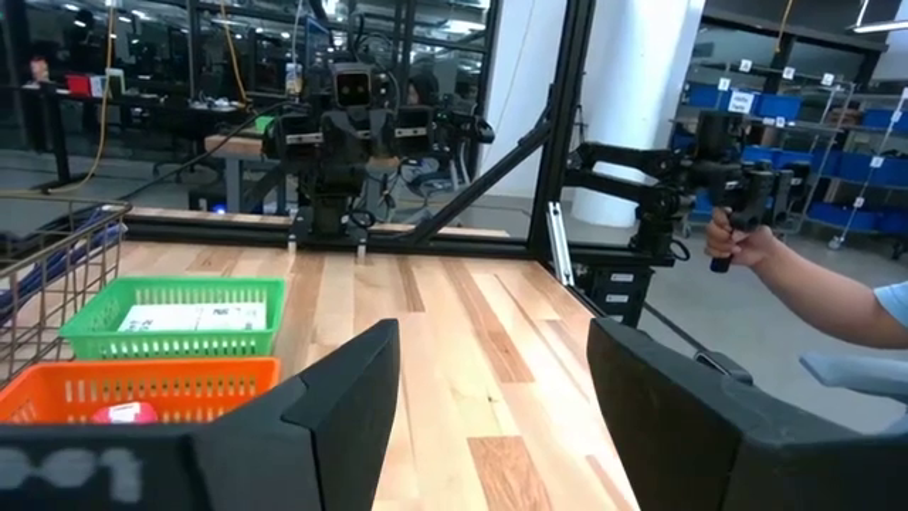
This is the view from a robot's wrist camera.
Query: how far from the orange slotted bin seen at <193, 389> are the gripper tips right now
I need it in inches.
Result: 11.5
